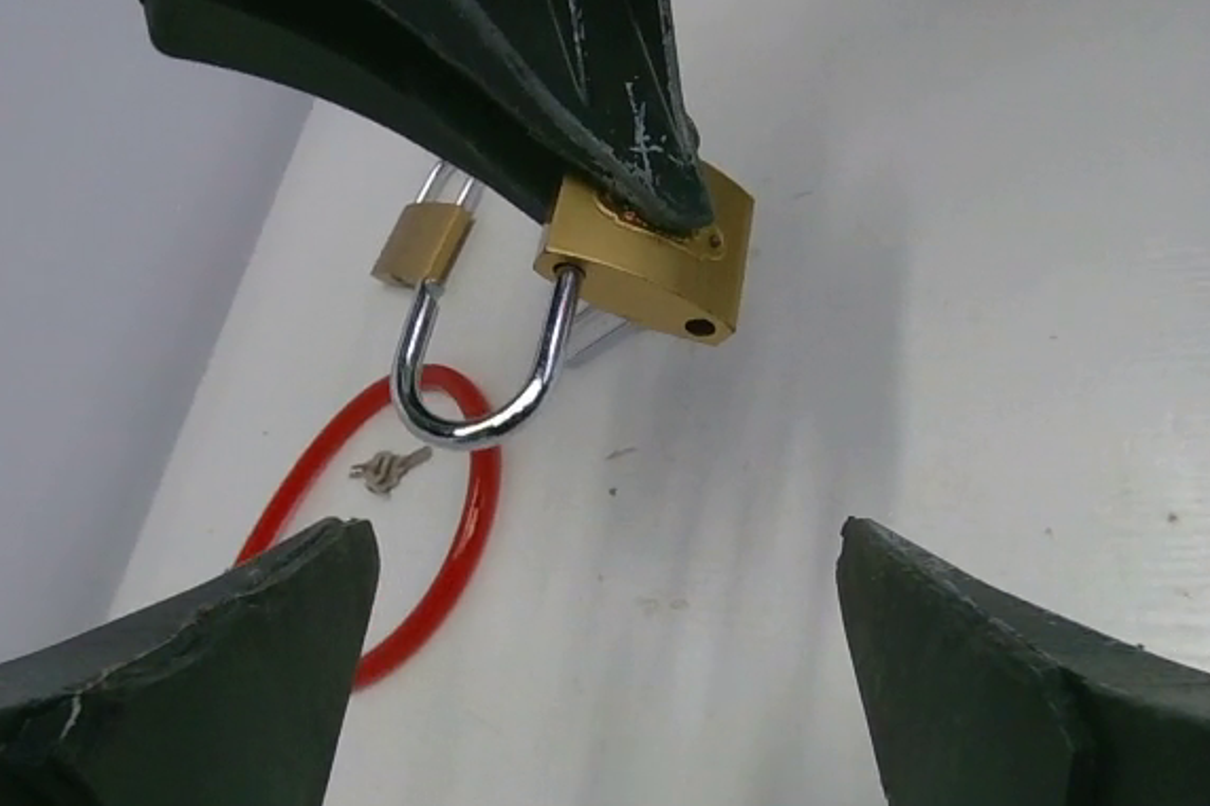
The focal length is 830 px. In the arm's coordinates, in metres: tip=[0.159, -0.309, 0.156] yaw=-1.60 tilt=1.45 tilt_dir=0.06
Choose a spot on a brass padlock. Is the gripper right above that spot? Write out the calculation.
Brass padlock: pixel (673, 284)
Where the gripper would land: (881, 695)
Error right in the picture ≈ 0.011 m, ignoring height (the point only appears left of the landing spot because of the viewpoint)
Error up in the picture ≈ 0.060 m
Picture right, in the arm's axes = (cos(yaw), sin(yaw)) = (cos(-1.60), sin(-1.60)) = (-0.029, -1.000)
Picture up, in the arm's axes = (-sin(yaw), cos(yaw)) = (1.000, -0.029)
Move = error right × picture right + error up × picture up = 0.011 × (-0.029, -1.000) + 0.060 × (1.000, -0.029) = (0.060, -0.013) m
Goal = tip + move = (0.159, -0.309) + (0.060, -0.013) = (0.219, -0.322) m
Distance to move = √(0.060² + (-0.013)²) = 0.061 m
Lined up (within 0.02 m)? 0.061 ≥ 0.02, so no
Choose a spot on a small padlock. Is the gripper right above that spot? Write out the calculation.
Small padlock: pixel (428, 235)
Where the gripper would land: (881, 695)
Error right in the picture ≈ -0.213 m
Error up in the picture ≈ 0.291 m
Picture right, in the arm's axes = (cos(yaw), sin(yaw)) = (cos(-1.60), sin(-1.60)) = (-0.029, -1.000)
Picture up, in the arm's axes = (-sin(yaw), cos(yaw)) = (1.000, -0.029)
Move = error right × picture right + error up × picture up = -0.213 × (-0.029, -1.000) + 0.291 × (1.000, -0.029) = (0.297, 0.205) m
Goal = tip + move = (0.159, -0.309) + (0.297, 0.205) = (0.456, -0.104) m
Distance to move = √(0.297² + 0.205²) = 0.361 m
Lined up (within 0.02 m)? 0.361 ≥ 0.02, so no
